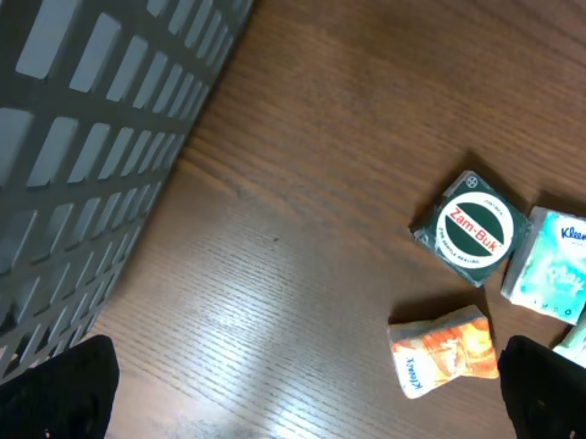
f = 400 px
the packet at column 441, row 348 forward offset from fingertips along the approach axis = 0.15m.
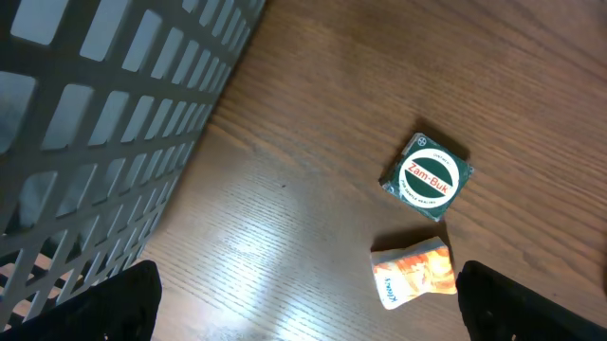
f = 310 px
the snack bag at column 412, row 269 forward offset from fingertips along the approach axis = 0.15m.
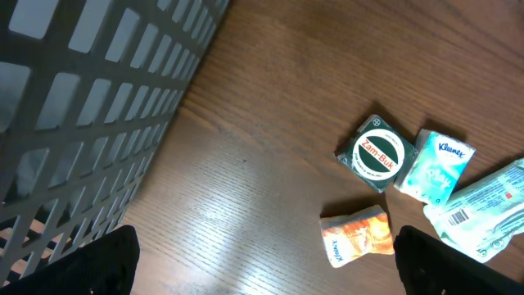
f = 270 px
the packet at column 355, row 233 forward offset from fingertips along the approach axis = 0.15m.
